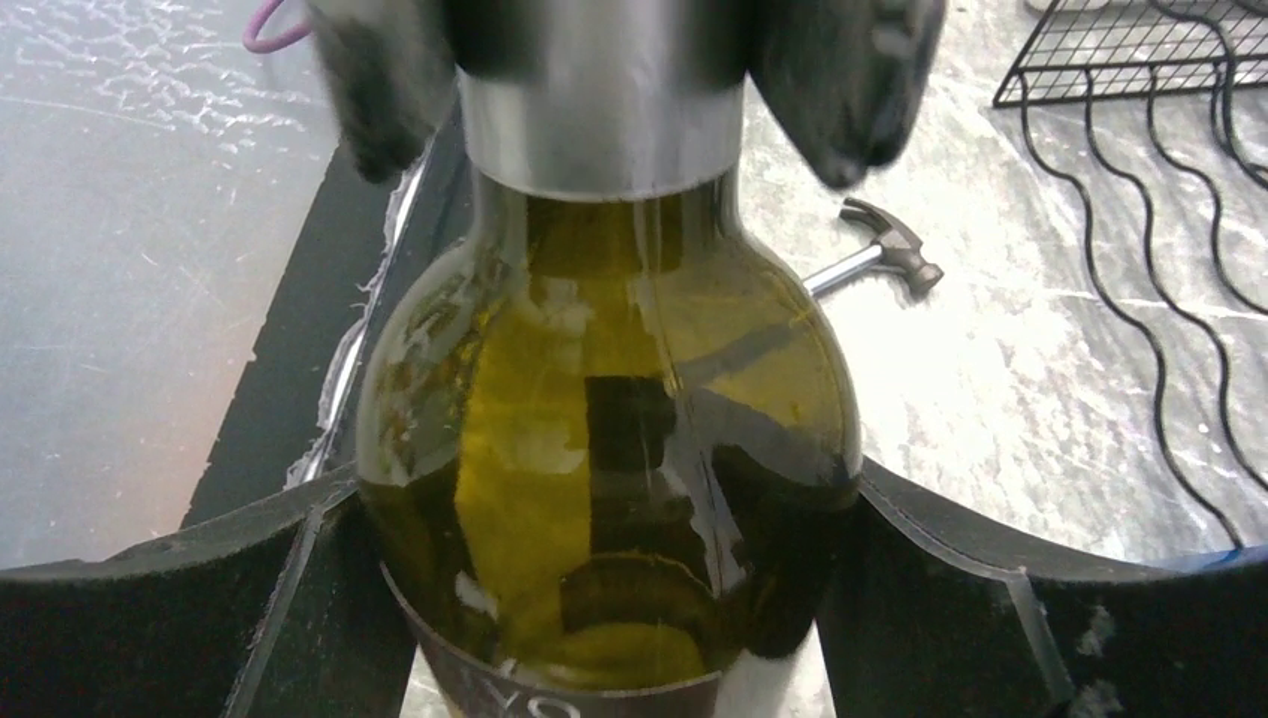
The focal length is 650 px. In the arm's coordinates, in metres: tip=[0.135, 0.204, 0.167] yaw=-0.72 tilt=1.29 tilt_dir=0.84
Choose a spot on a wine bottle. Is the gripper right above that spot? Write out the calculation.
Wine bottle: pixel (609, 456)
Going straight down, the gripper lands at: (620, 437)
Gap right in the image ≈ 0.002 m
Gap up in the image ≈ -0.024 m
Image right, in the arm's axes = (cos(yaw), sin(yaw)) = (cos(-0.72), sin(-0.72)) = (0.752, -0.659)
Image up, in the arm's axes = (-sin(yaw), cos(yaw)) = (0.659, 0.752)
Move = gap right * image right + gap up * image up = 0.002 * (0.752, -0.659) + (-0.024) * (0.659, 0.752) = (-0.014, -0.019) m
Target = tip + move = (0.135, 0.204) + (-0.014, -0.019) = (0.121, 0.185) m
Length of the move = sqrt((-0.014)^2 + (-0.019)^2) = 0.024 m
Lined up (within 0.02 m)? 0.024 >= 0.02, so no
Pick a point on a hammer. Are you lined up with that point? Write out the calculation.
Hammer: pixel (891, 255)
Going straight down, the gripper lands at: (620, 437)
Gap right in the image ≈ 0.138 m
Gap up in the image ≈ 0.146 m
Image right, in the arm's axes = (cos(yaw), sin(yaw)) = (cos(-0.72), sin(-0.72)) = (0.752, -0.659)
Image up, in the arm's axes = (-sin(yaw), cos(yaw)) = (0.659, 0.752)
Move = gap right * image right + gap up * image up = 0.138 * (0.752, -0.659) + 0.146 * (0.659, 0.752) = (0.200, 0.019) m
Target = tip + move = (0.135, 0.204) + (0.200, 0.019) = (0.335, 0.223) m
Length of the move = sqrt(0.200^2 + 0.019^2) = 0.201 m
Lined up (within 0.02 m)? 0.201 >= 0.02, so no
